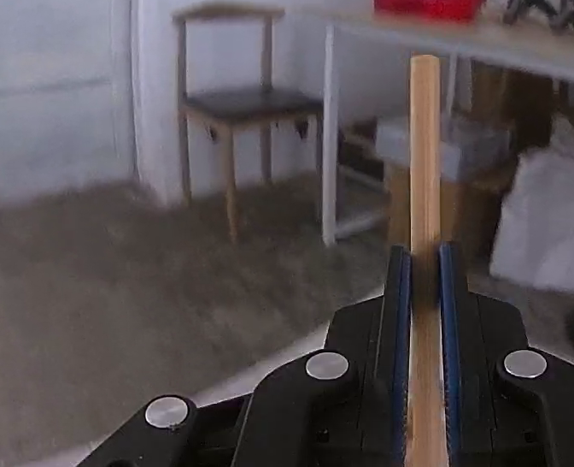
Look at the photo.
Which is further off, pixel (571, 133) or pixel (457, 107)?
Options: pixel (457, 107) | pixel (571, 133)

pixel (457, 107)

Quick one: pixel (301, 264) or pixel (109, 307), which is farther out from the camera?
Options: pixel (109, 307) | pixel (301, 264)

pixel (301, 264)

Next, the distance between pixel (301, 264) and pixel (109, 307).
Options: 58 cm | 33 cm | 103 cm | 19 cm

58 cm

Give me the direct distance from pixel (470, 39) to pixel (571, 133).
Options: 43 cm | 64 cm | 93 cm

64 cm

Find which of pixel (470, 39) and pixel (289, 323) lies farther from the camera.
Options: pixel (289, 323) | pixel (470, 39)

pixel (289, 323)

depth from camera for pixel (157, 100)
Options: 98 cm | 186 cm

186 cm

